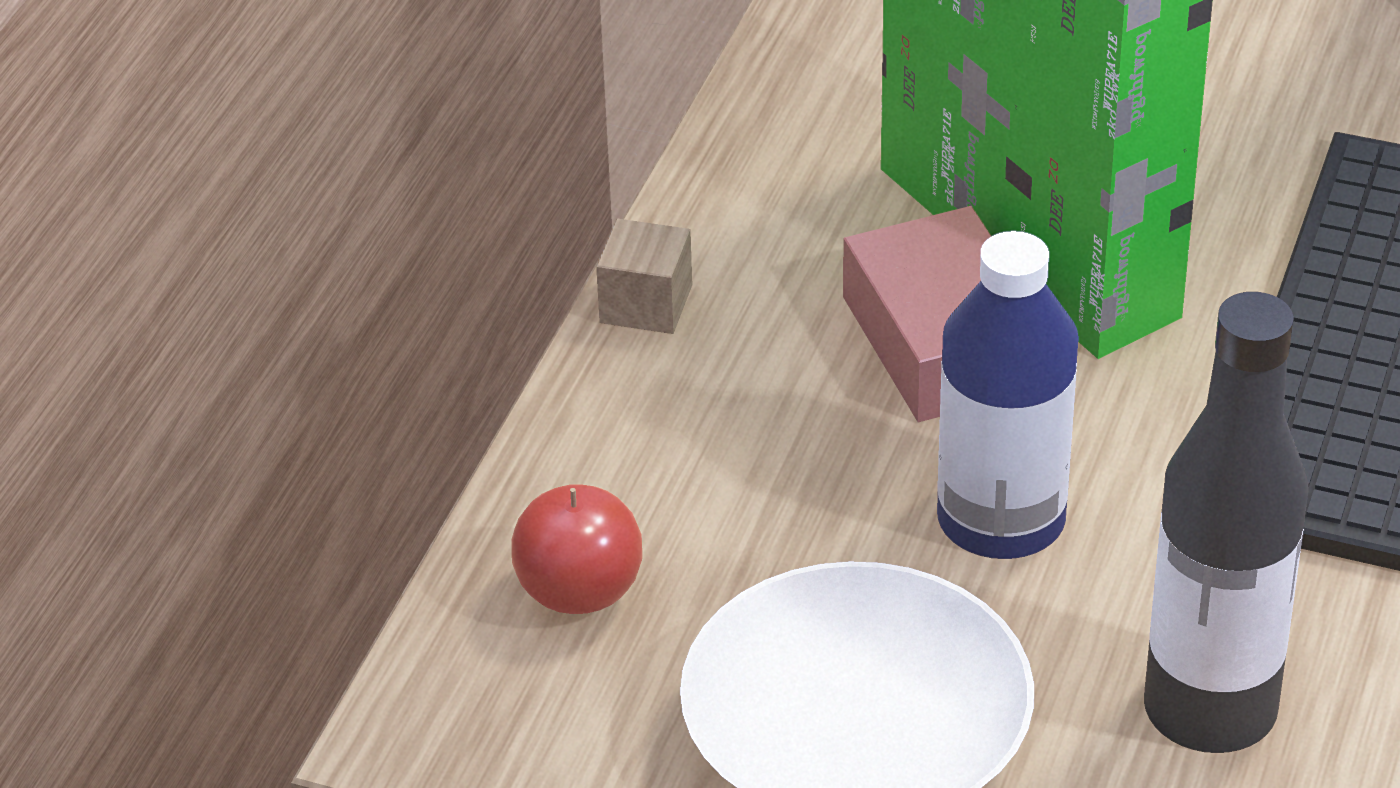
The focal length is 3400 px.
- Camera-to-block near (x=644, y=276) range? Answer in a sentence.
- The block near (x=644, y=276) sits about 1.69 m away.
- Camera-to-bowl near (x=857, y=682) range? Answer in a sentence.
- The bowl near (x=857, y=682) sits about 1.53 m away.
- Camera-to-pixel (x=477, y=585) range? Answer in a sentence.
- Pixel (x=477, y=585) sits about 1.59 m away.
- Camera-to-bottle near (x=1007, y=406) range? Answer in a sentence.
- The bottle near (x=1007, y=406) sits about 1.53 m away.
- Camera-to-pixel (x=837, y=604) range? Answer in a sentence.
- Pixel (x=837, y=604) sits about 1.55 m away.
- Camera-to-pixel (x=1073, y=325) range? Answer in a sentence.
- Pixel (x=1073, y=325) sits about 1.54 m away.
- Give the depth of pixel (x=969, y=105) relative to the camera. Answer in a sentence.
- The camera is 1.70 m from pixel (x=969, y=105).
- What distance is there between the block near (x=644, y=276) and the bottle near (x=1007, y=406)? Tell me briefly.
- Around 0.24 m.
